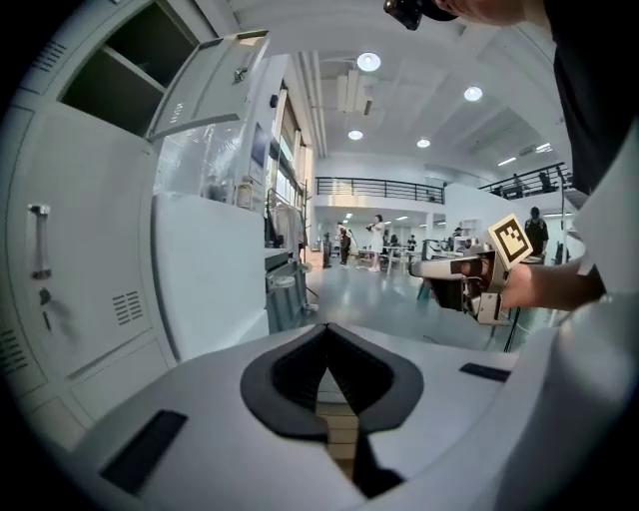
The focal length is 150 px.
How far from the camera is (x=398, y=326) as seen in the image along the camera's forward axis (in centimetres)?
149.1

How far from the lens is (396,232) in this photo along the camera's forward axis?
4.947 meters

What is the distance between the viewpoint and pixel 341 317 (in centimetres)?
172.5

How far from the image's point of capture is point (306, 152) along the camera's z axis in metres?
4.794

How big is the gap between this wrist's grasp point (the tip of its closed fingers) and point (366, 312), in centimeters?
198.2

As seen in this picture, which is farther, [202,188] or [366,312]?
[366,312]

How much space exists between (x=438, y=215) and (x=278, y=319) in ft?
19.396

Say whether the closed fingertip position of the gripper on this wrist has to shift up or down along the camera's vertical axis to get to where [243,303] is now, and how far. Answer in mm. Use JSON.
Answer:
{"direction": "down", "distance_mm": 177}

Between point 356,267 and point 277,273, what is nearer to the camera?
point 277,273

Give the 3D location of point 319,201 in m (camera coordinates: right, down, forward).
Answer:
(-0.054, -1.753, 5.097)

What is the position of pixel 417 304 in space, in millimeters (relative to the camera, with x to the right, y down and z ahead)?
(1461, 817, 1994)

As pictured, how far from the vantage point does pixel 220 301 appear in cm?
45.4

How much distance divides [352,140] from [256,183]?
5.071 metres

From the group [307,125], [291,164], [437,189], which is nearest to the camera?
[291,164]

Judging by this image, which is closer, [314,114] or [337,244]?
[314,114]

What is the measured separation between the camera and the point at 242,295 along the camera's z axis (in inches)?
23.20

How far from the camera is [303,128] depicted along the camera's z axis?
3.866 m

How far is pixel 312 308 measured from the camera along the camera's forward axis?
71.42 inches

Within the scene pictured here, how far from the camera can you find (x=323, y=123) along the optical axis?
12.487ft

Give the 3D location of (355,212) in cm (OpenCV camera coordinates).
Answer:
(118.5, -135.6, 504.0)

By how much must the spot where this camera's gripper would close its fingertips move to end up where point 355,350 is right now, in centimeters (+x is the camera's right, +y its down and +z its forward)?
(1.1, 0.2, -3.6)

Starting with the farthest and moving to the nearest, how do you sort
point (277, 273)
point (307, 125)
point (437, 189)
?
point (437, 189) → point (307, 125) → point (277, 273)

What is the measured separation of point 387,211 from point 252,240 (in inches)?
200.97

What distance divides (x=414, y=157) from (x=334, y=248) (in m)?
4.630

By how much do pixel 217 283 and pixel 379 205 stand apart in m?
5.284

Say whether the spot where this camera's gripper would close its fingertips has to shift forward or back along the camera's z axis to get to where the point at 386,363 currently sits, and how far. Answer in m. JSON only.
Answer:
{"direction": "back", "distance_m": 0.053}

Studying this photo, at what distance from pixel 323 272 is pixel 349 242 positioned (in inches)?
64.85
